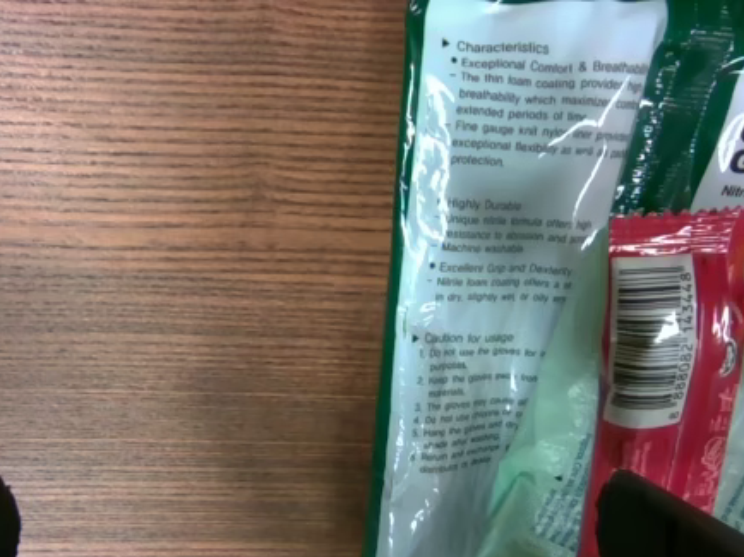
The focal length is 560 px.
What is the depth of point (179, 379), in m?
0.15
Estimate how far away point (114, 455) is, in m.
0.16
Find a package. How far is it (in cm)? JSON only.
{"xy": [522, 100], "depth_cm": 12.4}
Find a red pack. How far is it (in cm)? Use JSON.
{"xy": [678, 256], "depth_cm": 9.9}
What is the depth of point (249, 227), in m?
0.14
